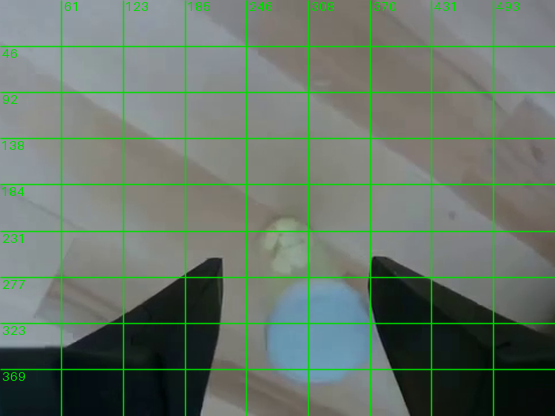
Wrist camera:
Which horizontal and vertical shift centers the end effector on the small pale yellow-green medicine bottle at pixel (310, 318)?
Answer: Needs 0.1 cm right and 0.1 cm down to point at the small pale yellow-green medicine bottle at pixel (310, 318).
